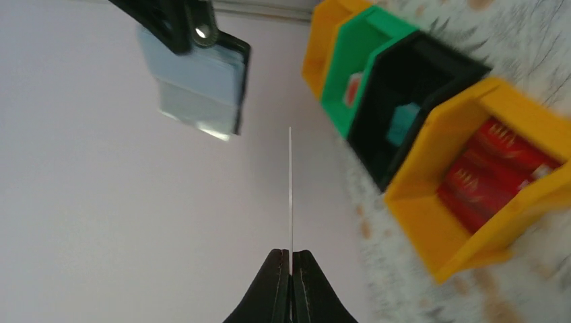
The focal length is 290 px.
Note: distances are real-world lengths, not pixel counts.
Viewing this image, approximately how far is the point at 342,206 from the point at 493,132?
0.345 meters

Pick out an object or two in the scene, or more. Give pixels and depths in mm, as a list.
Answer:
- orange bin (431,221): 350 mm
- green bin (333,108): 528 mm
- red packets (495,171): 297 mm
- black bin (369,151): 439 mm

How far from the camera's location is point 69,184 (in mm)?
481

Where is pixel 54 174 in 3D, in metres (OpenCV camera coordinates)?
(-0.387, 0.023, 0.480)

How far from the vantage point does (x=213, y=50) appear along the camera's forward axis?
249 millimetres

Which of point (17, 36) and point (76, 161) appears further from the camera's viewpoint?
point (17, 36)

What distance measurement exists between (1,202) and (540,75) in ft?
2.346

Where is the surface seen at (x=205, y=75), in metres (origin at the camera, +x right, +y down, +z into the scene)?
(-0.076, -0.080, 0.273)

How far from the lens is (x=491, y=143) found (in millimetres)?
304

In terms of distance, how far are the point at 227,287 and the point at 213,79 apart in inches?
14.31

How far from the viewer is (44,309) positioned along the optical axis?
413mm

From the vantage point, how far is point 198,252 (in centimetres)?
49.8

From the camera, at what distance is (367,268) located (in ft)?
1.830

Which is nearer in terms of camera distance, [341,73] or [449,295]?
[449,295]

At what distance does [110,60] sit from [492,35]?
64.4 centimetres

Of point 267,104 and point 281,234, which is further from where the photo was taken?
point 267,104

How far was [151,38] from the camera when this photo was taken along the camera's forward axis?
25.5 cm

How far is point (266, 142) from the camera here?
2.015ft
